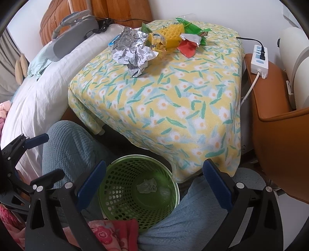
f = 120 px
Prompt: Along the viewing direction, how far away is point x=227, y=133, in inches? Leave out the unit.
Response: 5.5

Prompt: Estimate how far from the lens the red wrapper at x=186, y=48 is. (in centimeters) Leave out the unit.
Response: 21.4

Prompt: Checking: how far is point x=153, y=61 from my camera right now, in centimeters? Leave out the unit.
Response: 21.9

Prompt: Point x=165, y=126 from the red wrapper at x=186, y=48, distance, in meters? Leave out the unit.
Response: 0.191

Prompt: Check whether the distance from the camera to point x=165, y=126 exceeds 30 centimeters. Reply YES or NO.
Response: NO.

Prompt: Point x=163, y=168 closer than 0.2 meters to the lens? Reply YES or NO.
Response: NO.

